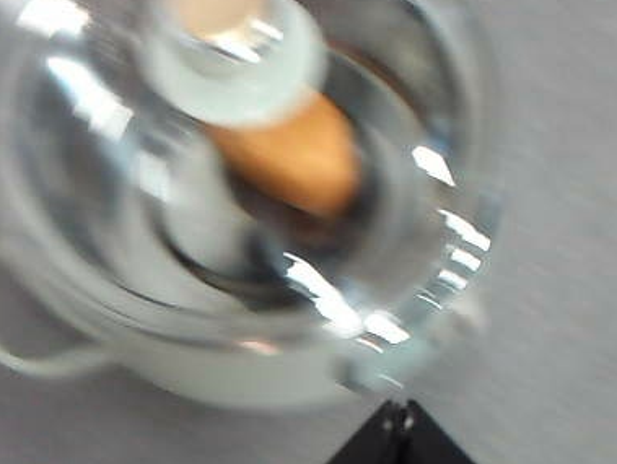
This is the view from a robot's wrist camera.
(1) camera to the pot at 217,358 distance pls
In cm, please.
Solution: Around 31.5 centimeters.
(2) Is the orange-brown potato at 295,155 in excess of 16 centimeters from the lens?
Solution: yes
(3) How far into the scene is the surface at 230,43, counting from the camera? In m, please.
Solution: 0.288 meters, roughly.
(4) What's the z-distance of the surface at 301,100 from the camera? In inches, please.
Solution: Roughly 12.5 inches from the viewpoint.
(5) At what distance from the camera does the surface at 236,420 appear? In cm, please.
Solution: It's 42.3 centimeters away.
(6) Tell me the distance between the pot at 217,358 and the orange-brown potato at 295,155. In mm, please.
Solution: roughly 108 millimeters
